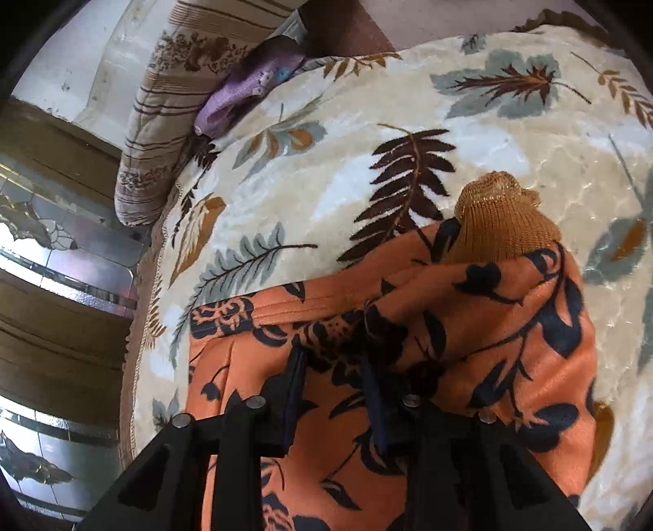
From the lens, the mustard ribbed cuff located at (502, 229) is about 8.6 cm away.
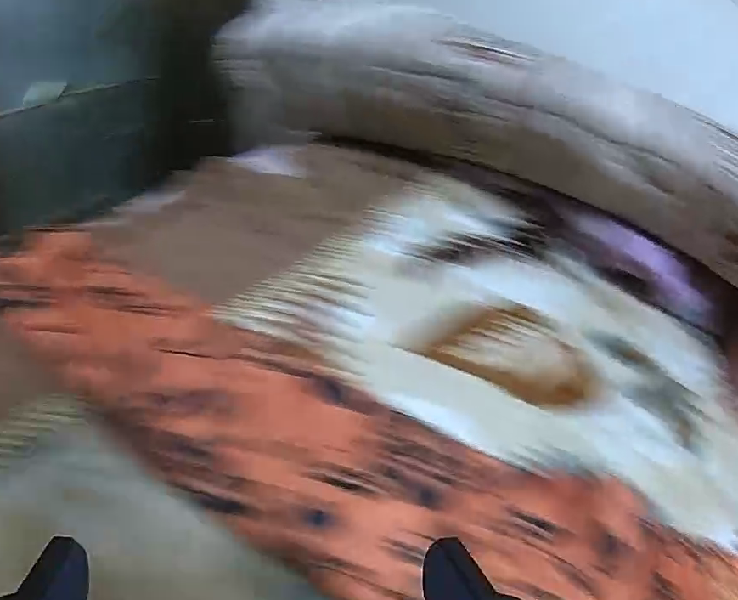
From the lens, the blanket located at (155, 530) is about 18.2 cm away.
